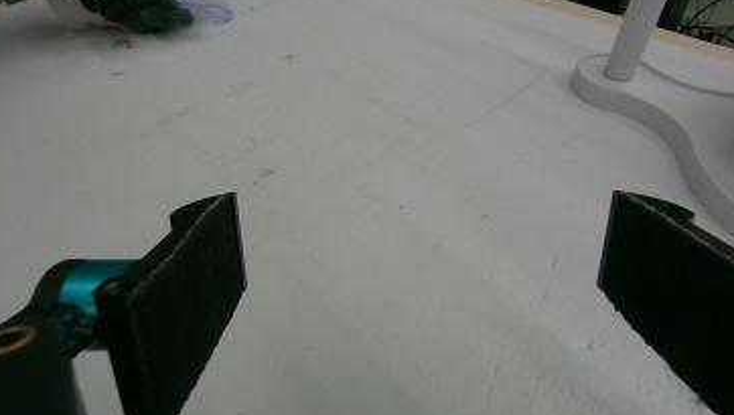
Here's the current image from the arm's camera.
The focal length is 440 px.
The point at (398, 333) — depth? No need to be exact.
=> Around 19 centimeters.
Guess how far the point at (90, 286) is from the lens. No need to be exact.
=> Its depth is about 7 centimeters.
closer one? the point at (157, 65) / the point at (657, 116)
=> The point at (657, 116) sits closer.
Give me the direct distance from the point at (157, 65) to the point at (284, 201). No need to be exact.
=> Estimated: 20 centimeters.
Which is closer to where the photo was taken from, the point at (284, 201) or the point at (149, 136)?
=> The point at (284, 201) sits closer.
